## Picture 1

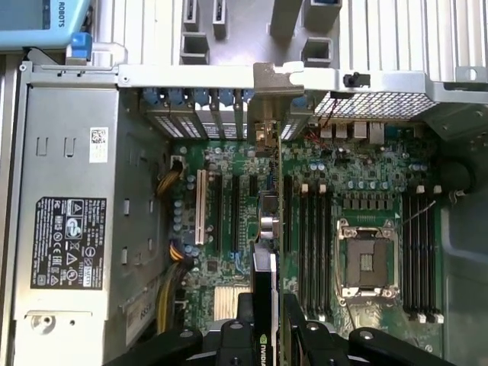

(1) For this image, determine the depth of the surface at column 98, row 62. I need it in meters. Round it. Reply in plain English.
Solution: Close to 0.23 meters.
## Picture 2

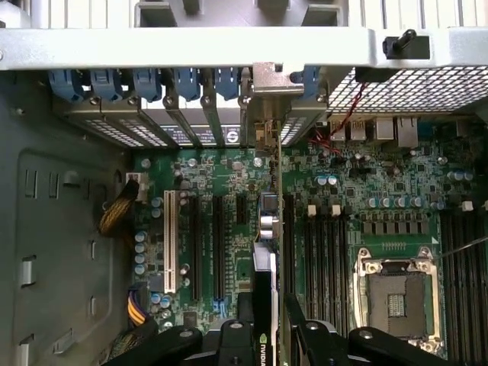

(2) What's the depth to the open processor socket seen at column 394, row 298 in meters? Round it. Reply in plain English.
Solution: Roughly 0.26 meters from the viewpoint.
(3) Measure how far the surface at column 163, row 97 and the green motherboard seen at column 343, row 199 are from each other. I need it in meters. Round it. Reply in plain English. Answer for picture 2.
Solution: It's about 0.18 meters.
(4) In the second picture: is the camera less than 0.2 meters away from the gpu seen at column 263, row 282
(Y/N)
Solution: Y.
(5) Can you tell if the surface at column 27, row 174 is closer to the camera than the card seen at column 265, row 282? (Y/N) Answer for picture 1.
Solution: N.
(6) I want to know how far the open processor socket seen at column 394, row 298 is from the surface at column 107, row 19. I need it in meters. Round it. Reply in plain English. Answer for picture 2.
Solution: I'd say 0.39 meters.
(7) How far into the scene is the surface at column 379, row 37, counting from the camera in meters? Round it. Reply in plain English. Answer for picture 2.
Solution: Approximately 0.12 meters.
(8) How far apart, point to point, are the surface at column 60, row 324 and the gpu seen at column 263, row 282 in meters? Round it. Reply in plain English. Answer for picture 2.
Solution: Roughly 0.12 meters.
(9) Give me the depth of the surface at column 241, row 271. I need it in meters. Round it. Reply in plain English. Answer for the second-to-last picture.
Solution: Estimated at 0.35 meters.
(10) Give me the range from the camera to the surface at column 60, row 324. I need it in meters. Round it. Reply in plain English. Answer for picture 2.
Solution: I'd estimate 0.17 meters.
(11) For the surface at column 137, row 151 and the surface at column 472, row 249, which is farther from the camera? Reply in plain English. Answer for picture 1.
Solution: I'd go with the surface at column 472, row 249.
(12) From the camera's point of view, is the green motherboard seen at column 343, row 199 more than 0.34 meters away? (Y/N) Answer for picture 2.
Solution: N.
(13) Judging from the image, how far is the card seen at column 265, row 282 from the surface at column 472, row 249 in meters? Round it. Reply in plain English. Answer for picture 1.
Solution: Around 0.30 meters.
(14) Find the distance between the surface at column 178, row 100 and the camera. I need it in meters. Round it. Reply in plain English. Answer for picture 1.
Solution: Around 0.25 meters.
